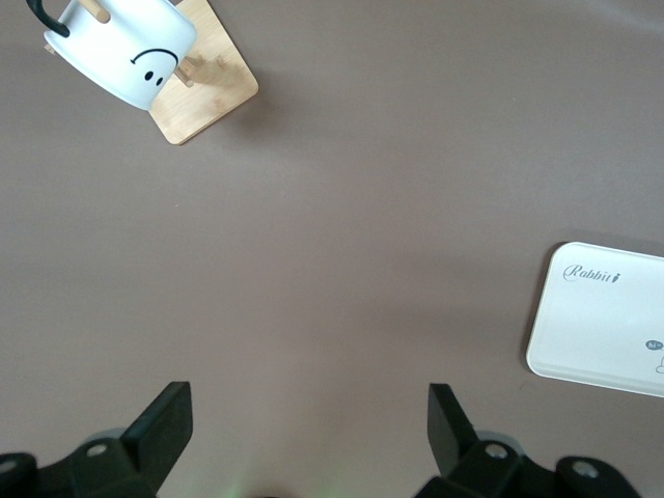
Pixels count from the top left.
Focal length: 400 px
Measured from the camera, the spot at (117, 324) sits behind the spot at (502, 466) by 560 mm.
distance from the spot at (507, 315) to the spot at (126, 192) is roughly 637 mm
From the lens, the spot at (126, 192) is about 628 mm away.
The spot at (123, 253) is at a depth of 642 mm.
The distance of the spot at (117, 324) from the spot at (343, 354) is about 376 mm.
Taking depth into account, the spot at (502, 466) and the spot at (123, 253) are 665 mm apart.
